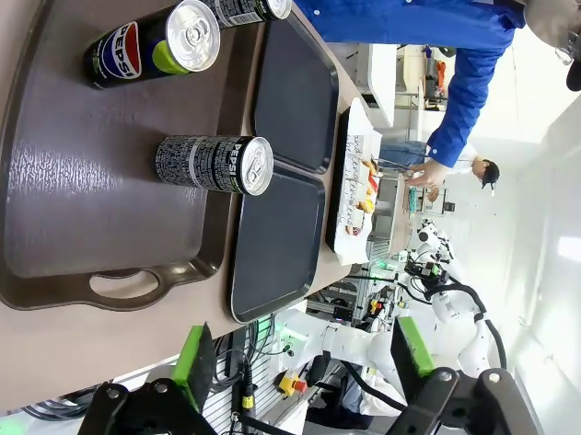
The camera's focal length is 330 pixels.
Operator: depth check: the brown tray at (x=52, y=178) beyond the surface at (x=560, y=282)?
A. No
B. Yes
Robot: A
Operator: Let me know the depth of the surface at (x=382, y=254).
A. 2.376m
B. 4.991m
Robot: A
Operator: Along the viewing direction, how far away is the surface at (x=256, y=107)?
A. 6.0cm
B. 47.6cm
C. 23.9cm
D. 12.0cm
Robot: B
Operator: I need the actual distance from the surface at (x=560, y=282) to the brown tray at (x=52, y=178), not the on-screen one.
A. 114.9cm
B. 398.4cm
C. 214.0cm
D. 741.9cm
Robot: B
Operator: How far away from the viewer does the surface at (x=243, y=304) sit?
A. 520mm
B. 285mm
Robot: A
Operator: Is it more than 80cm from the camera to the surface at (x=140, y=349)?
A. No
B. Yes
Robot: A
